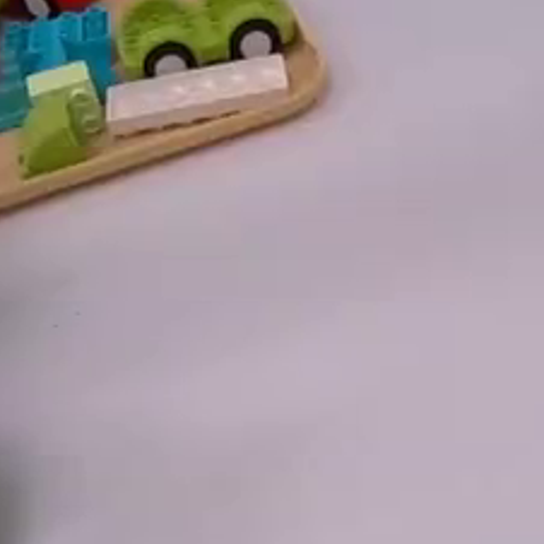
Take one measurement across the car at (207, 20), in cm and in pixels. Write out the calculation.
Actual span ≈ 9.5 cm
Opposite edges: (118, 37), (286, 5)
Span in the image = √((286 − 118)² + (37 − 5)²) = 171 px
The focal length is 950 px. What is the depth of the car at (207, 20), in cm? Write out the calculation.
Depth = focal length × actual span ÷ span in the image = 950 × 9.5 ÷ 171 = 52.8 cm
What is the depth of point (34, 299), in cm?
43.3
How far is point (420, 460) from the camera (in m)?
0.348
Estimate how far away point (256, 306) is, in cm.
41.0
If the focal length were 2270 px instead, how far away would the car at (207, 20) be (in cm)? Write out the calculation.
Depth = focal length × actual span ÷ span in the image = 2270 × 9.5 ÷ 171 = 126.1 cm
